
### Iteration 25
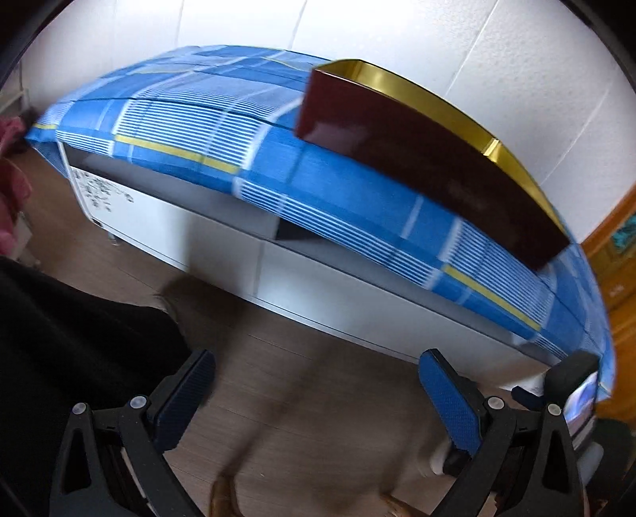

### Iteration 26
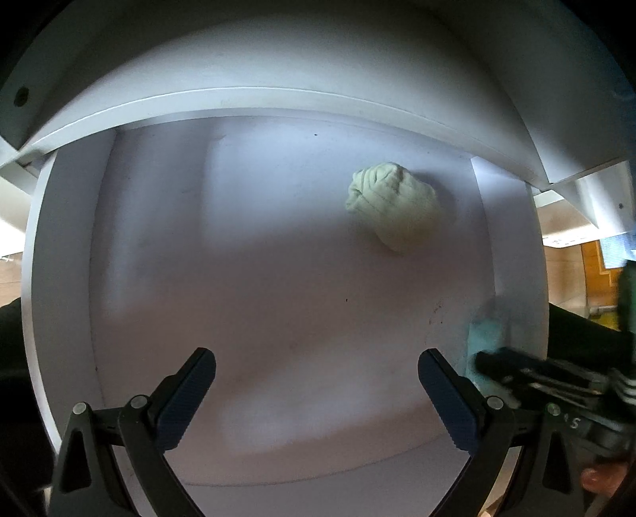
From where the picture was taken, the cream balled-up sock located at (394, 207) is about 0.181 metres away.
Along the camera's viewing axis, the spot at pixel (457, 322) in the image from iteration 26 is 0.224 metres out.
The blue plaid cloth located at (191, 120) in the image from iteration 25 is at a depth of 0.161 metres.
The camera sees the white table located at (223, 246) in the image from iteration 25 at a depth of 0.332 metres.
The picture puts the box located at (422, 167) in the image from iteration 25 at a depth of 0.148 metres.
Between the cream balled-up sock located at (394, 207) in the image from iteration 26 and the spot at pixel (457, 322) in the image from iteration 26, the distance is 0.142 metres.
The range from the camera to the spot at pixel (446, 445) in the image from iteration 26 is 0.206 metres.
